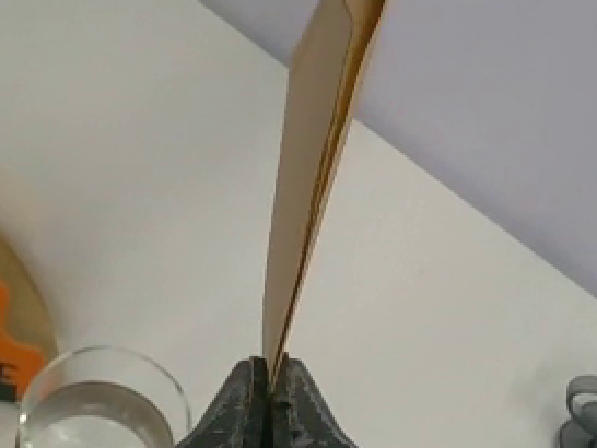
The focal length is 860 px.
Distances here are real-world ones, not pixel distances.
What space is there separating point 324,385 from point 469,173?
0.262 meters

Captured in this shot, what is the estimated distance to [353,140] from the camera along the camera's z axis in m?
0.747

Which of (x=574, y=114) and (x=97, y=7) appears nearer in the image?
(x=574, y=114)

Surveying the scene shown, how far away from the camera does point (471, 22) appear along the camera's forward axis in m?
0.675

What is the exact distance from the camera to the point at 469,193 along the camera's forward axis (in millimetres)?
752

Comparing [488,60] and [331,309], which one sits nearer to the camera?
[331,309]

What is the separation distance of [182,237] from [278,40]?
0.838ft

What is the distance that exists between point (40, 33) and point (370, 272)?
1.085ft

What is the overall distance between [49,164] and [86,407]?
0.836 feet

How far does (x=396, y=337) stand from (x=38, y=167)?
28.5 centimetres

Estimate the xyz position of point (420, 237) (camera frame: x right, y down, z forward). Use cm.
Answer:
(9.9, 1.1, 69.8)

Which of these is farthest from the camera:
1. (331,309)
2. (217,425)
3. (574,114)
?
(574,114)

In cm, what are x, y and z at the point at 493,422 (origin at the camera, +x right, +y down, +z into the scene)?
(13.7, 14.0, 59.9)

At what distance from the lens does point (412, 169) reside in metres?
0.751

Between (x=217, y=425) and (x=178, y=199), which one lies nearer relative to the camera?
(x=217, y=425)

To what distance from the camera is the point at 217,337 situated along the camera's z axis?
22.33 inches

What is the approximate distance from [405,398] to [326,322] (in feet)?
0.251

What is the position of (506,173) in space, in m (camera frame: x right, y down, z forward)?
(0.174, -0.042, 0.722)

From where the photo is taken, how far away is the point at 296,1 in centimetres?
75.7

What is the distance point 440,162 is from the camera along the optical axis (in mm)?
752

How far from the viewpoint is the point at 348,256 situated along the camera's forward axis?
2.155 ft

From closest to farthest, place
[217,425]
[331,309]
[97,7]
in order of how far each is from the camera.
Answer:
[217,425] → [331,309] → [97,7]

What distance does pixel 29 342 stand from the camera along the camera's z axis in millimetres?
460
